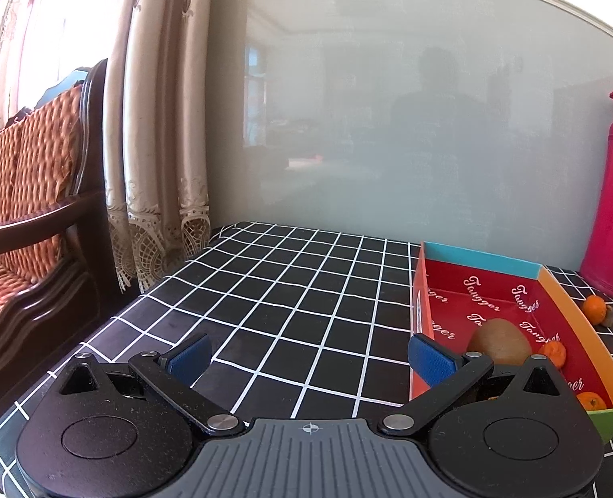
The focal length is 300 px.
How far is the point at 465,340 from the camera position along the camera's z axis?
24.9 centimetres

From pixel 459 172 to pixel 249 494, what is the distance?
54.1 centimetres

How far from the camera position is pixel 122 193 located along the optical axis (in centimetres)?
47.7

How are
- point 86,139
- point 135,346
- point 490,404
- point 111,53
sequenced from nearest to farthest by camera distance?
point 490,404 → point 135,346 → point 111,53 → point 86,139

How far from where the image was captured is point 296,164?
54.9cm

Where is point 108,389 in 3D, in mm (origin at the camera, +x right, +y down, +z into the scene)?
(-55, 38, 63)

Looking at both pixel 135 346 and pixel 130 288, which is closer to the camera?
pixel 135 346

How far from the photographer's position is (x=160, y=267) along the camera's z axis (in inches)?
20.99

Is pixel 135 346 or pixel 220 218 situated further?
pixel 220 218

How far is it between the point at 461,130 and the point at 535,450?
1.713ft

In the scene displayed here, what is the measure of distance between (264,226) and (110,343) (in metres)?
0.352

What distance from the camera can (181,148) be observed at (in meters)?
0.507

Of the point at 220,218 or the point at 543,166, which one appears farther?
the point at 220,218

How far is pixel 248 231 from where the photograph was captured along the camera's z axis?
0.503 m

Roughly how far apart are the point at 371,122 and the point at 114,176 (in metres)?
0.475

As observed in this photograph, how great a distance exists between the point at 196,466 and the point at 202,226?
56.6cm

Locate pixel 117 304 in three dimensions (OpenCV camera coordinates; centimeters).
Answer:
(-44.7, 12.6, 59.6)

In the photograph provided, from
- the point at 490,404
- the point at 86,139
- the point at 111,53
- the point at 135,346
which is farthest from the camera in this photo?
the point at 86,139

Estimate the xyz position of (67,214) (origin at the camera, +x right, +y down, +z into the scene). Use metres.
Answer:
(-0.471, -0.075, 0.450)

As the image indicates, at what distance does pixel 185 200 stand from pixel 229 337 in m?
0.381

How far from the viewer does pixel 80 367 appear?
0.070 m

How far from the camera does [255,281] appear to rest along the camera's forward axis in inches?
13.61

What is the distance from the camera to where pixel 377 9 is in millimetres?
400
